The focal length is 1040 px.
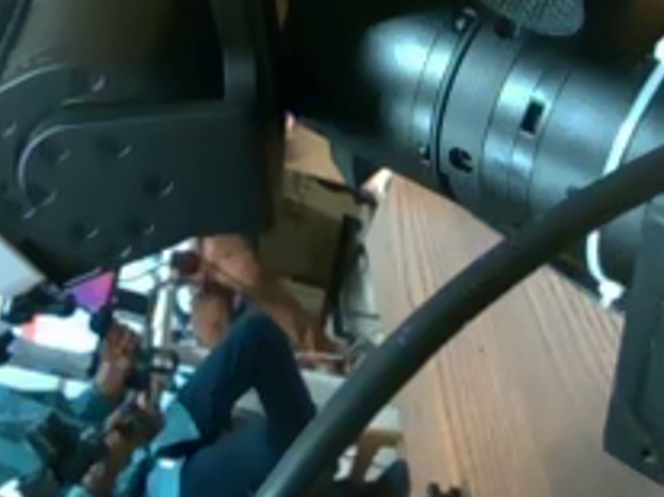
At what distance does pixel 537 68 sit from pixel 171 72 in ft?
0.244

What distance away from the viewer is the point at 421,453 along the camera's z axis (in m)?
0.732

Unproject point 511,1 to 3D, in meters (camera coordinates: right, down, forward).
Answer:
(0.035, -0.049, 0.211)

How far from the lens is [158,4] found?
9.10 inches

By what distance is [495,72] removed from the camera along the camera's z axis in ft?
0.682

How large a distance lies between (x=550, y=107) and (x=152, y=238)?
0.092 metres

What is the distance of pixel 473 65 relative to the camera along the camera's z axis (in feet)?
0.691

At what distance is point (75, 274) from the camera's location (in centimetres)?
25.0

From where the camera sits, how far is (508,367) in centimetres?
62.8

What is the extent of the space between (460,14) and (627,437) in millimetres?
88

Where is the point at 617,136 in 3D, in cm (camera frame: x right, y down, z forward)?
(5.0, -2.0, 19.3)

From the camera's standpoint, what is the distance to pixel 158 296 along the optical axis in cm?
333.1

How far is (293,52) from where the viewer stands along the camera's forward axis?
237mm

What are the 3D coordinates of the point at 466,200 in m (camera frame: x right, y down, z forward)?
(0.027, -0.010, 0.224)

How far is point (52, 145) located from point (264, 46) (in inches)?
1.97

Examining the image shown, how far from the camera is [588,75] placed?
0.199m
